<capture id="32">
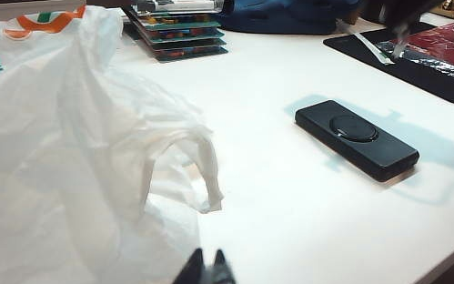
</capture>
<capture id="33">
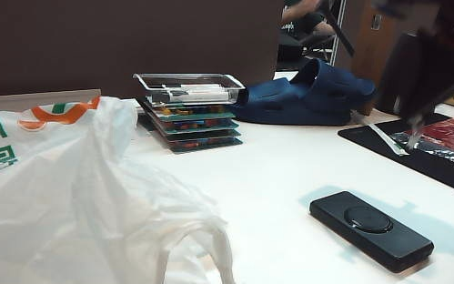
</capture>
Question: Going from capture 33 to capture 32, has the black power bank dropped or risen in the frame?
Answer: Risen.

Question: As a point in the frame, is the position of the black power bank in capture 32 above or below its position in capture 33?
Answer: Above.

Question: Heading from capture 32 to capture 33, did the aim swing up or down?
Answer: Up.

